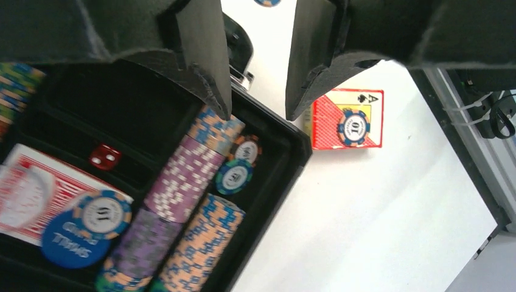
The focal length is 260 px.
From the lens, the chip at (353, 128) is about 11.2 inches away.
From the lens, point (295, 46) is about 4.3 inches away.
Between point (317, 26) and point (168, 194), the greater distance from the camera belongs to point (168, 194).
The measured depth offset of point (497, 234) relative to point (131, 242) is 8.8 inches.
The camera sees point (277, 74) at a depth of 11.0 inches.
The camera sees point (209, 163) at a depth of 8.7 inches.
